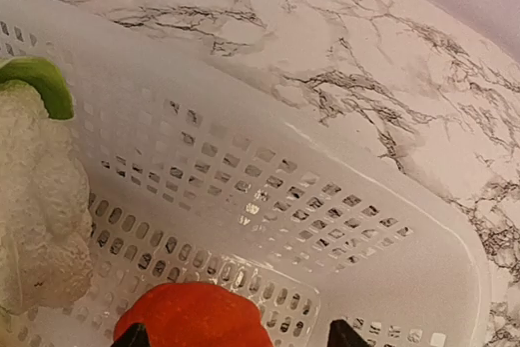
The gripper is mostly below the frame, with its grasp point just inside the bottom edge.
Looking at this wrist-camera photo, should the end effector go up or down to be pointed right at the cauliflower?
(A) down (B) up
(B)
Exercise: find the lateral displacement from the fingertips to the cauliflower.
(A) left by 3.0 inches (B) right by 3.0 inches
(A)
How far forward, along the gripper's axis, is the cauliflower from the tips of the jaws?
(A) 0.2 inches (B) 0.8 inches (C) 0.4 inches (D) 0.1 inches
(B)
